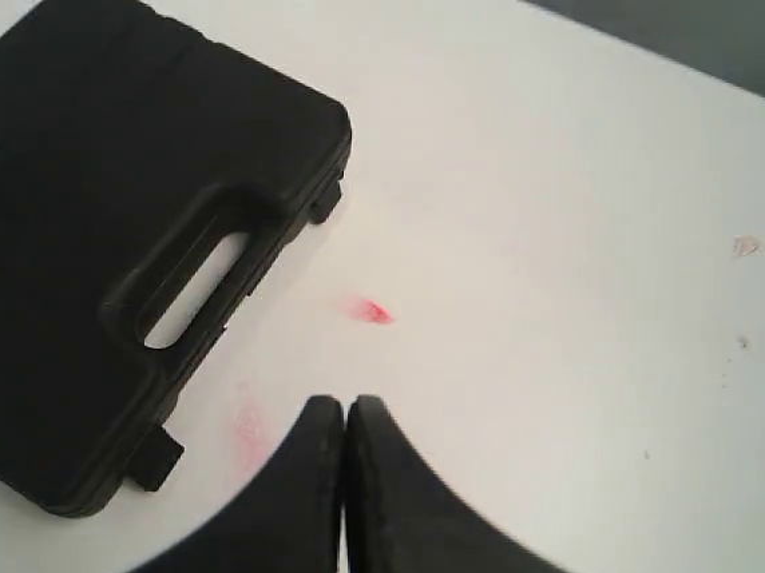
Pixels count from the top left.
left or right of the gripper, the case @ [86, 163]?
(1) right (2) left
Answer: 2
distance from camera to the case @ [86, 163]?
(1) 20.7 inches (2) 14.8 inches
Answer: 2
